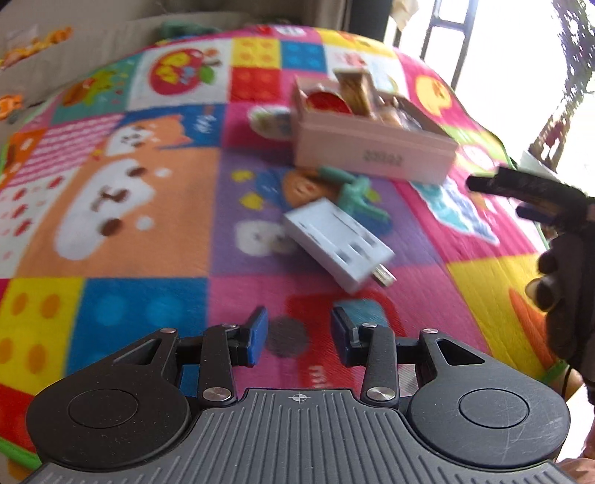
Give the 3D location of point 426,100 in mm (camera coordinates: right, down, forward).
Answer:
(314, -356, 560)

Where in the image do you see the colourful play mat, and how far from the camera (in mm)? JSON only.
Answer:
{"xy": [148, 231], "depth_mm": 207}

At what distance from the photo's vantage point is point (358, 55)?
0.528 m

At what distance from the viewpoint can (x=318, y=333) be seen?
0.169 m

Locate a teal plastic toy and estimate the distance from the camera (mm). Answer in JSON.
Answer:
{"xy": [357, 195], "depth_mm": 237}

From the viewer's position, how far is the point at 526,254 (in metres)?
0.266

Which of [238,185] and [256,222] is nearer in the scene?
[256,222]

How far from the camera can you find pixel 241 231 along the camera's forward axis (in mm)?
222

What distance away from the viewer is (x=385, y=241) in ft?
0.786

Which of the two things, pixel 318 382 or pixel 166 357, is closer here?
pixel 166 357

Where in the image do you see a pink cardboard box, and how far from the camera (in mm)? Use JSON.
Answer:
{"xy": [372, 149], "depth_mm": 289}

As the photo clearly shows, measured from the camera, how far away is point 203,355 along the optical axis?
77 mm

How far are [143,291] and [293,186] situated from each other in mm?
174

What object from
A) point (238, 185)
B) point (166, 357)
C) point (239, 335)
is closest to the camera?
point (166, 357)

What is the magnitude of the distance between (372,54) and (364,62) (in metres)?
0.047

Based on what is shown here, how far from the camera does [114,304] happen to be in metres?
0.156

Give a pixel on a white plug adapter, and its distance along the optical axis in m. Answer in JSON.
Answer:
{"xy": [336, 247], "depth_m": 0.200}

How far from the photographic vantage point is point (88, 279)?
0.164m

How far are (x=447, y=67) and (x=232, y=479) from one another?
336.0 centimetres

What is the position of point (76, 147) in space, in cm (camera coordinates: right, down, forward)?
(-36.1, -16.1, 32.4)

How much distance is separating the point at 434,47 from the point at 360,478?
3602 millimetres
